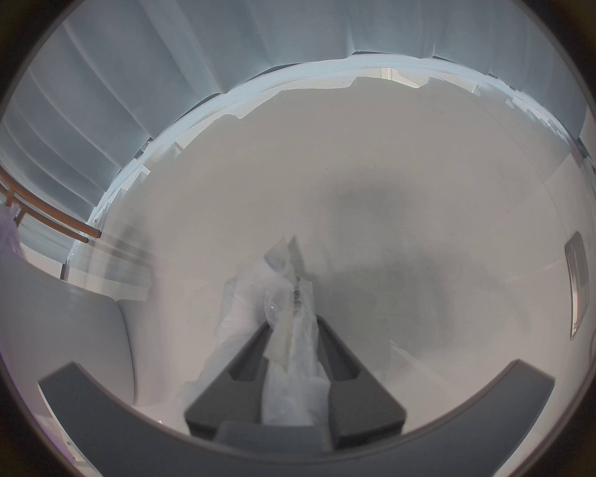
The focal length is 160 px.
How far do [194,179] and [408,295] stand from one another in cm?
26.6

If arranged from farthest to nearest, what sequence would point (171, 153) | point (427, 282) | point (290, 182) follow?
1. point (171, 153)
2. point (290, 182)
3. point (427, 282)

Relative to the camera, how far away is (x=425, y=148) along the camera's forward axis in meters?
0.117

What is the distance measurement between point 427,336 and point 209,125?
395 mm

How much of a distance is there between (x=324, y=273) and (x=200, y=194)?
16.8 cm

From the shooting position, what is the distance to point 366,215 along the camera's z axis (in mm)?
119

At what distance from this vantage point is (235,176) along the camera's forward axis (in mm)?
165

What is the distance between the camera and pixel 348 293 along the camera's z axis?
10.7cm

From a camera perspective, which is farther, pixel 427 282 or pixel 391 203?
pixel 391 203

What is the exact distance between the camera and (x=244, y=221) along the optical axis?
0.147 metres

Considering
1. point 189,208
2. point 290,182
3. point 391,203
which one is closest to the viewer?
point 391,203

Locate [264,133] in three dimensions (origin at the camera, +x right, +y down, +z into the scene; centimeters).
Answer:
(-4.2, -13.4, 17.9)

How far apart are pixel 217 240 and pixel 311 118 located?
0.584 ft

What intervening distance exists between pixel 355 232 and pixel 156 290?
0.220 metres

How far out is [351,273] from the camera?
11.0 centimetres

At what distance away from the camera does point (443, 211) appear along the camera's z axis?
99mm

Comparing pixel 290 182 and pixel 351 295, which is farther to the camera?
pixel 290 182

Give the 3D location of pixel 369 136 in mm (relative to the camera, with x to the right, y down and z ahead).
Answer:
(73, -105, 137)

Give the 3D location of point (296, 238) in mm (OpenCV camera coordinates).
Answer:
(-1, -1, 130)

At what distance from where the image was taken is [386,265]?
105mm

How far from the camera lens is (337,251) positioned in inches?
4.63

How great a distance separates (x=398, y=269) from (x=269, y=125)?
0.215m

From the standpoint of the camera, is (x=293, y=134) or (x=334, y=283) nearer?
(x=334, y=283)
